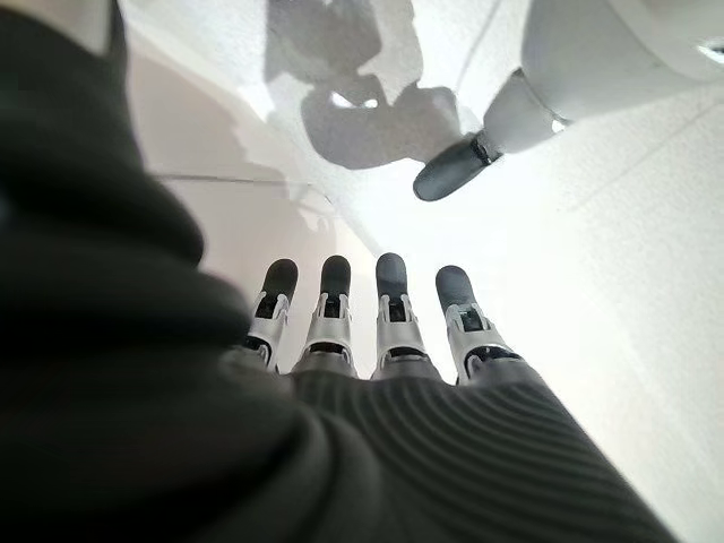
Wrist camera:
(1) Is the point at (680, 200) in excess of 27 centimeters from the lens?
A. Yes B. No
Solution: A
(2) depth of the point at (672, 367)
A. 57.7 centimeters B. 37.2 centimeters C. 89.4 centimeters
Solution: A
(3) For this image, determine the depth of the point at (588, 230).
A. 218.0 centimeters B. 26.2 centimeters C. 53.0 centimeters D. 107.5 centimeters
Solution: C
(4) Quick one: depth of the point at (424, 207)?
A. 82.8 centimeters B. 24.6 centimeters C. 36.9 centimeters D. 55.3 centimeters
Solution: D
